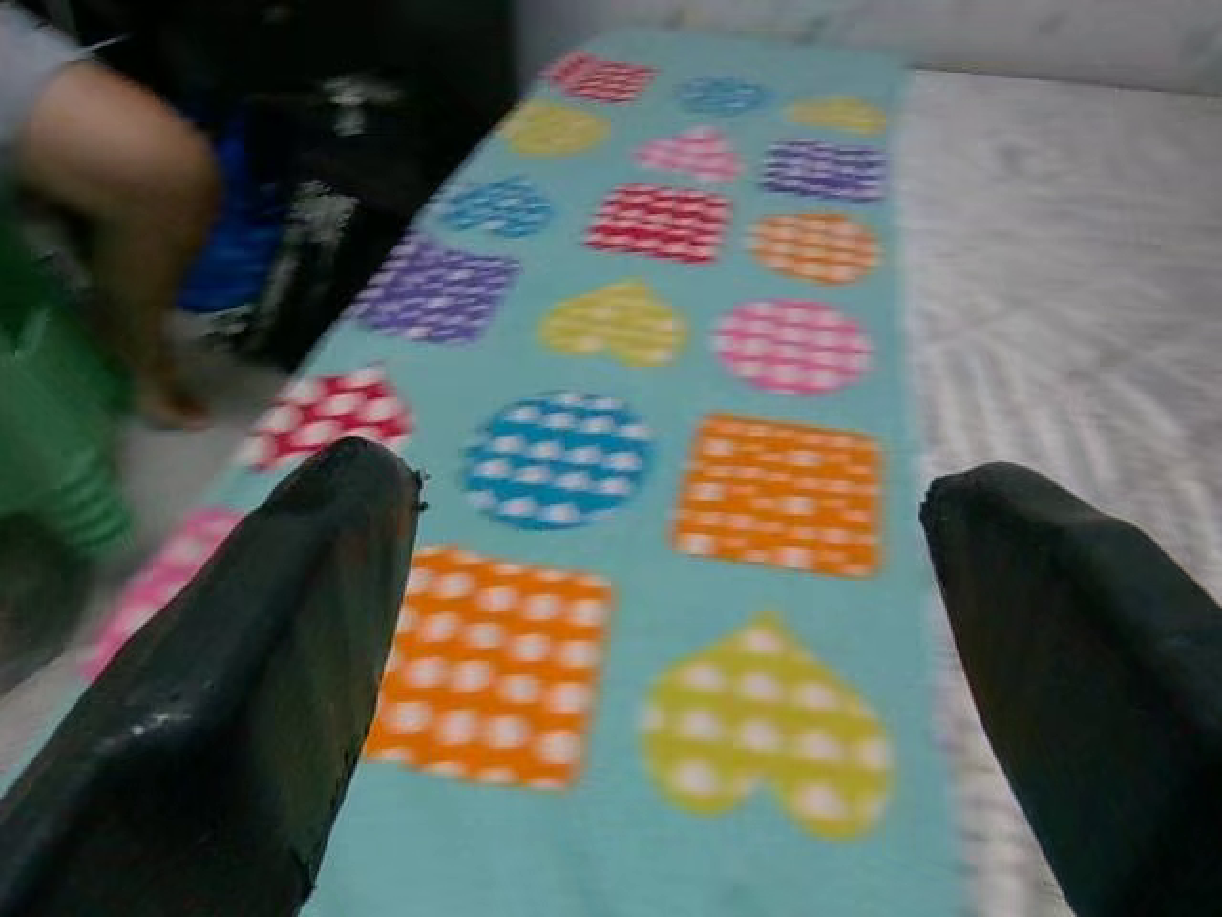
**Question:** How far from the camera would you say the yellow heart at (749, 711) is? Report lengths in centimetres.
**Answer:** Its depth is about 42.2 cm.

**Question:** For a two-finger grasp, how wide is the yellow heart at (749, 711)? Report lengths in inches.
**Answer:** The yellow heart at (749, 711): about 4.8 in.

